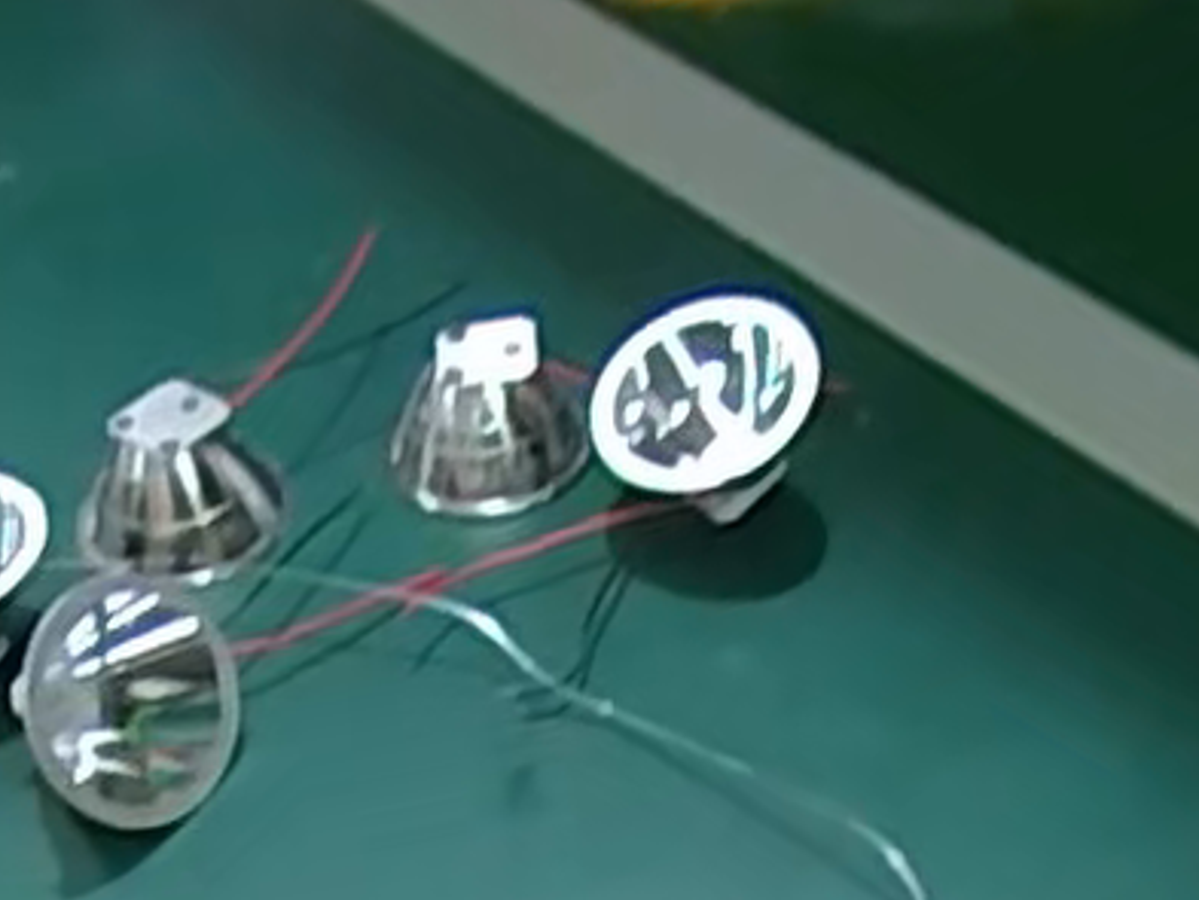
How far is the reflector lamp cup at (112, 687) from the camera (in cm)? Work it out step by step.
Edges: (126, 574), (126, 834)
Physical size ≈ 4.7 cm
Apparent size = 834 − 574 = 260 px
Focal length ≈ 2190 px
Depth = focal length × physical size ÷ apparent size = 2190 × 4.7 ÷ 260 = 39.6 cm
